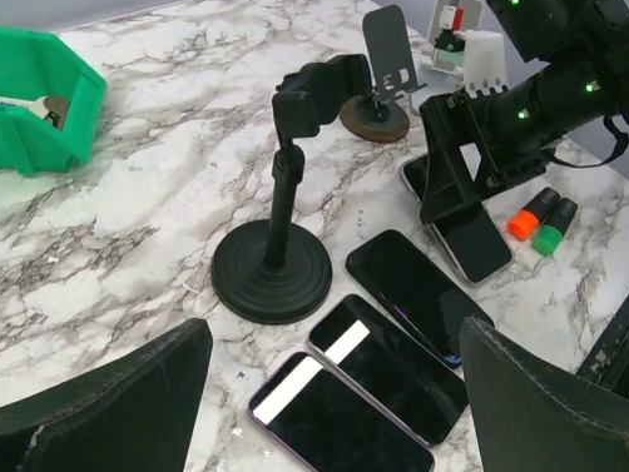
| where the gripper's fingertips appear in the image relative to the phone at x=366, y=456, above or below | above |
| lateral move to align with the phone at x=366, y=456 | 1.4 centimetres right |
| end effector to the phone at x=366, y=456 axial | 5.1 centimetres |
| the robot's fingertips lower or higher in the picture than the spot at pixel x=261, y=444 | higher |
